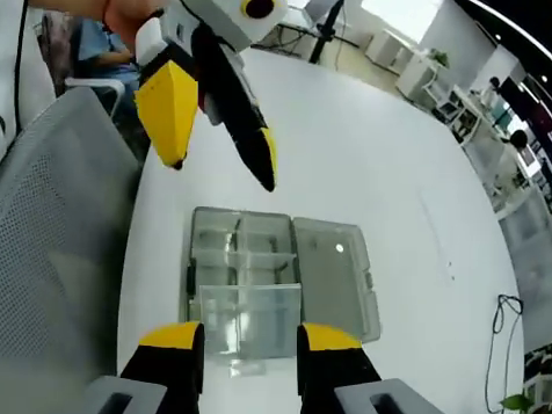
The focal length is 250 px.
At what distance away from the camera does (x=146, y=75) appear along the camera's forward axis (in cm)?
9.3

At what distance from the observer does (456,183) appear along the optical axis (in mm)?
648

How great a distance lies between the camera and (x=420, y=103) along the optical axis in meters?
3.072

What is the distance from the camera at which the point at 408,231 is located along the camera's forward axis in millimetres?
428

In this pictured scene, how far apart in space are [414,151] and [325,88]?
1.028 feet

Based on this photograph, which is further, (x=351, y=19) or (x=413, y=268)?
(x=351, y=19)

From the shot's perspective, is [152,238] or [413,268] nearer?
[152,238]

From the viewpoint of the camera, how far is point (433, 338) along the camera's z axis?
0.321 metres

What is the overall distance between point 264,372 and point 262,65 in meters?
0.680

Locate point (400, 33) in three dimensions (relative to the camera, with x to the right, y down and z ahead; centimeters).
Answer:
(260.6, -348.7, 353.8)

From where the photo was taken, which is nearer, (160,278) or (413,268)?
(160,278)

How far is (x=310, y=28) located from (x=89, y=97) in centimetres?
72.6

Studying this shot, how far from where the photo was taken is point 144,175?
0.306 metres

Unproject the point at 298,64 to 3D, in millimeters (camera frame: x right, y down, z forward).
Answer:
(80, -448, 678)

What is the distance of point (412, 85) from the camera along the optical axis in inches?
114.27

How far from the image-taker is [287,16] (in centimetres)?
67.9

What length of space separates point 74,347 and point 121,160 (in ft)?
0.774
